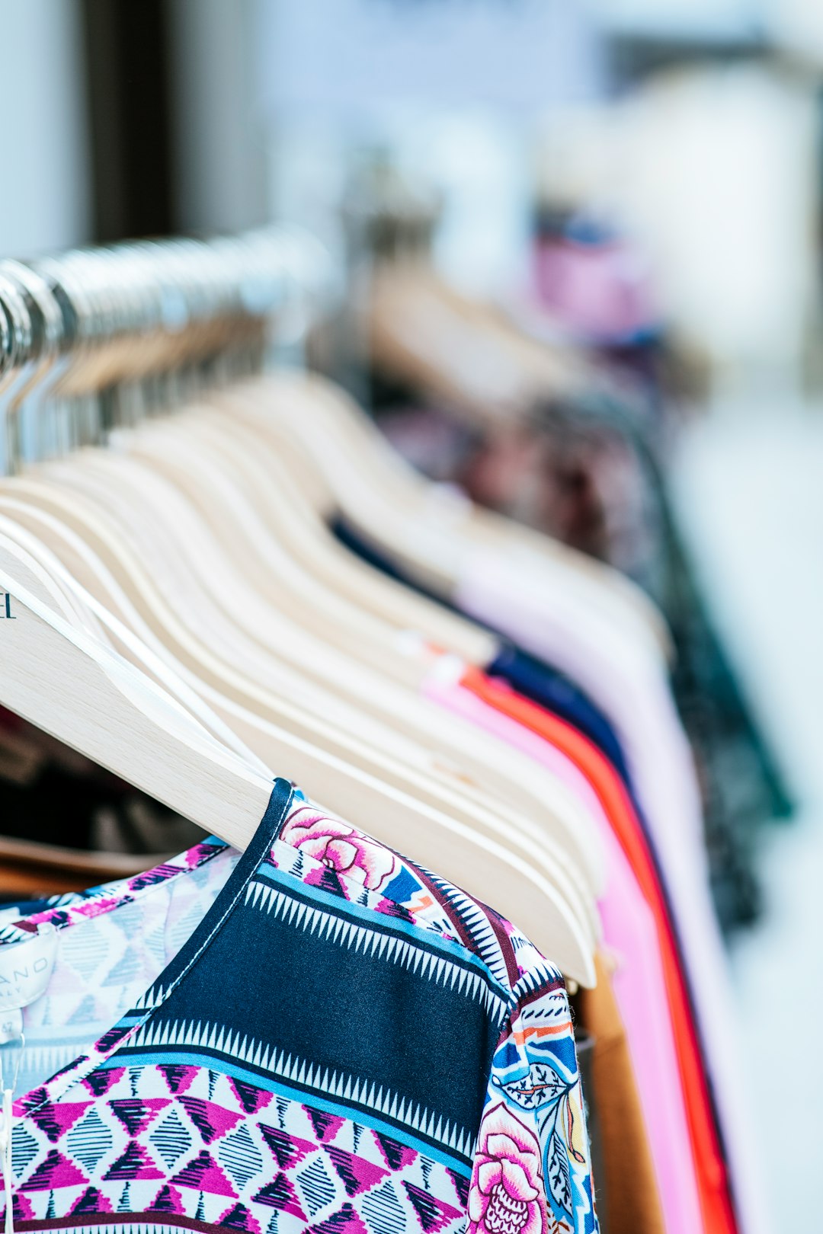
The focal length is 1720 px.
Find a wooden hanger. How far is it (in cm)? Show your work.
Location: (433, 718)
Edge pixels: (53, 471), (596, 857)
Size in the image = sqrt((596 - 53)^2 + (857 - 471)^2) = 666 px
True size: about 23.0 cm
Depth = focal length * true size / size in the image = 1720 * 23.0 / 666 = 59.4 cm
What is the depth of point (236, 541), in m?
0.684
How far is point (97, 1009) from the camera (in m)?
0.512
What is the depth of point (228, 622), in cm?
62.3
